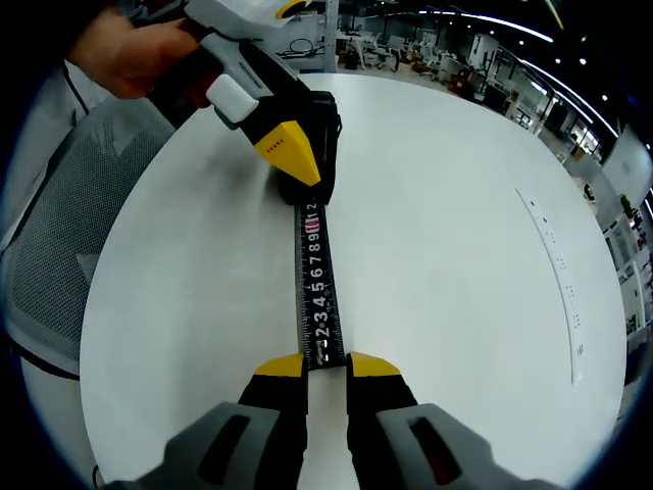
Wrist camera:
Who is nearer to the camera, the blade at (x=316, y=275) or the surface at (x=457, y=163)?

The blade at (x=316, y=275)

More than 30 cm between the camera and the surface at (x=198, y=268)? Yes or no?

No

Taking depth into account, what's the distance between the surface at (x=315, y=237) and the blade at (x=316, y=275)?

3 cm

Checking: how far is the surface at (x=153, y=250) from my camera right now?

16 cm

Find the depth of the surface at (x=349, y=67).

281 cm

